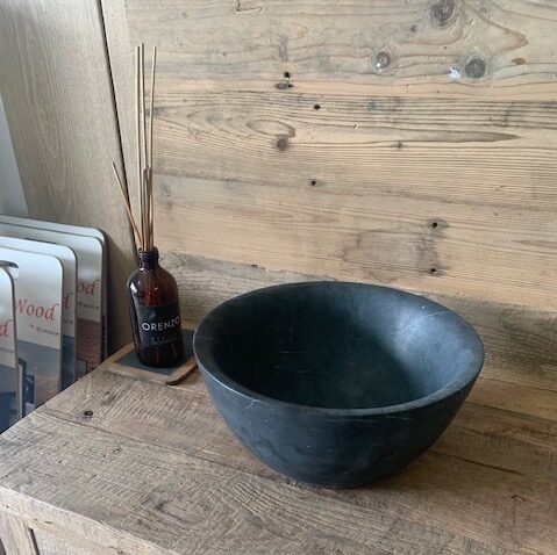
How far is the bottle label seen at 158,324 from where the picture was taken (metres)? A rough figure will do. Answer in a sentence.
The estimated depth of the bottle label seen at 158,324 from the camera is 1.18m.
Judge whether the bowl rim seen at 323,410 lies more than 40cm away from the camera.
Yes.
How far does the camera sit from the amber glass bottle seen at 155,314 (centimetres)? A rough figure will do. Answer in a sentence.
In this image, the depth of the amber glass bottle seen at 155,314 is roughly 118cm.
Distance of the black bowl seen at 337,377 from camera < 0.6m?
No.
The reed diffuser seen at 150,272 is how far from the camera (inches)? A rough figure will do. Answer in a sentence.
Relative to the camera, the reed diffuser seen at 150,272 sits at a depth of 47in.
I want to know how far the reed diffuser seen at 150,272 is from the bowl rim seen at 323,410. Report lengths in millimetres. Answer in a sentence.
A straight line from the reed diffuser seen at 150,272 to the bowl rim seen at 323,410 would be 365mm long.
